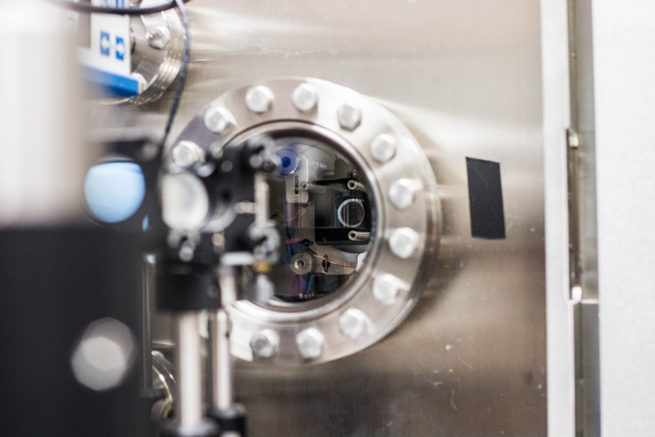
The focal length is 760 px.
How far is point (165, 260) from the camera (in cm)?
31.1
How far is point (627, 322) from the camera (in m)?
0.389
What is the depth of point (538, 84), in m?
0.419
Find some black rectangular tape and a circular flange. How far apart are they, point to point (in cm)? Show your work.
Black rectangular tape: at (486, 199), depth ≈ 42.5 cm
Circular flange: at (382, 259), depth ≈ 42.5 cm
Offset in the image plane ≈ 6.7 cm
Depth offset = 42.5 - 42.5 = 0.0 cm
Straight-line distance = √(offset in the image plane² + depth offset²) = √(6.7² + 0.0²) = 6.7 cm
